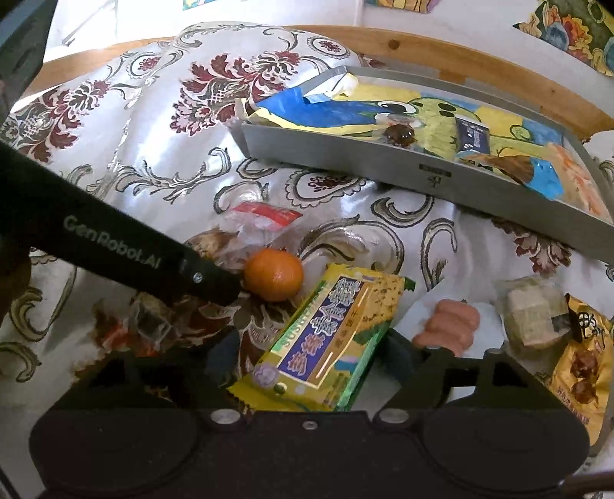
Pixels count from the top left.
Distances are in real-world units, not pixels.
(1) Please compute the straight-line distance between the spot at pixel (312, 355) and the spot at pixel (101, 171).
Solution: 27.5 cm.
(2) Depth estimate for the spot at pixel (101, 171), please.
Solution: 22.7 cm.
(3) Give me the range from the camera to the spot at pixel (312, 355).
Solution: 13.1 cm.
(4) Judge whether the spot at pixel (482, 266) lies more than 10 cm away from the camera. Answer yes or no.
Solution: Yes.
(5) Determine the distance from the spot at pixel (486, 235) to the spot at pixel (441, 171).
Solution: 5.9 cm.
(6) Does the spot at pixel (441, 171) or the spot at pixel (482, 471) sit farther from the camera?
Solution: The spot at pixel (441, 171).
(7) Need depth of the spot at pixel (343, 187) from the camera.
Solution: 20.7 cm.
